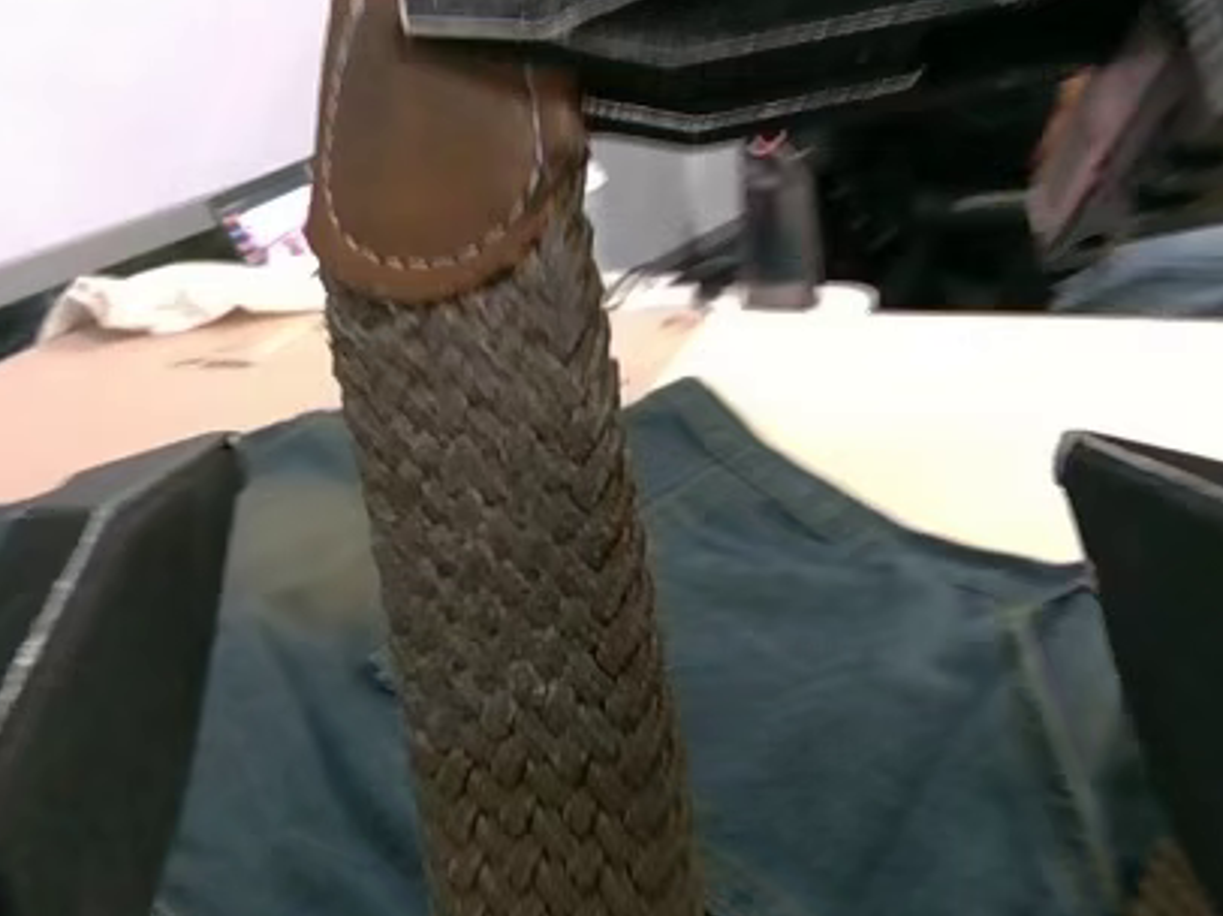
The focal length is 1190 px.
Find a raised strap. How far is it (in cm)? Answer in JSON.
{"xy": [501, 700], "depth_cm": 11.5}
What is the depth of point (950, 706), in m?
0.294
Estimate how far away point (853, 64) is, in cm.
11.9
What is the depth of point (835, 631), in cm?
33.8
